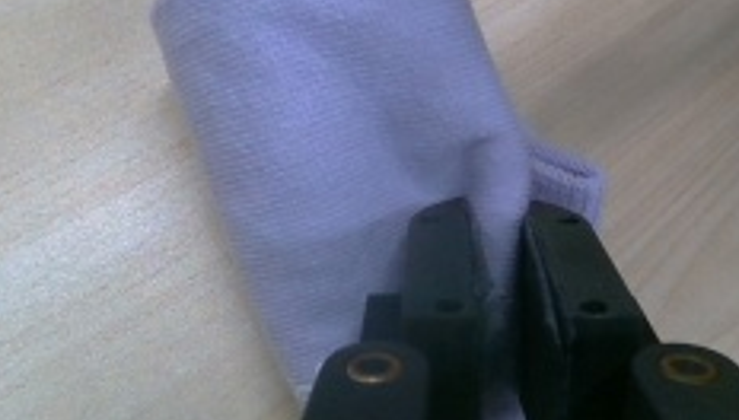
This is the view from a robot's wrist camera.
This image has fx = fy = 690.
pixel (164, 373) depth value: 11.4cm
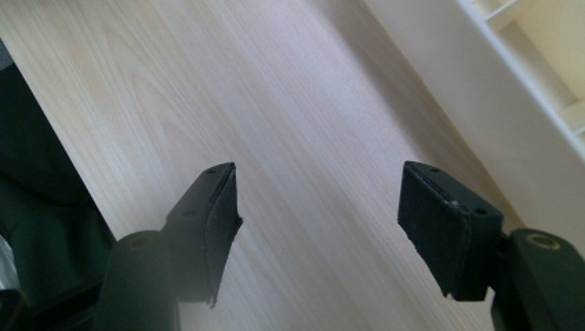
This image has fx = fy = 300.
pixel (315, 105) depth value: 18.4cm
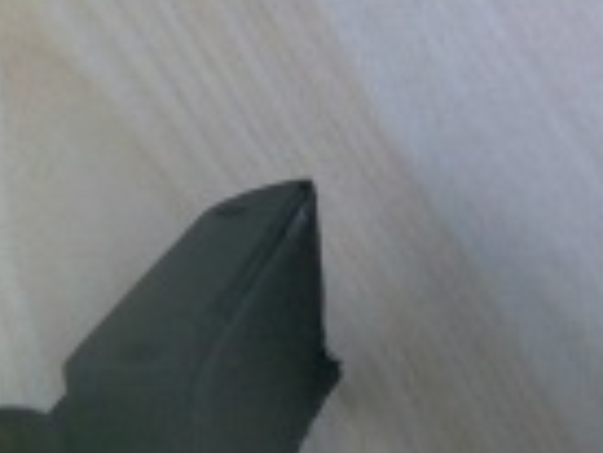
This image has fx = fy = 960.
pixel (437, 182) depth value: 11.7cm
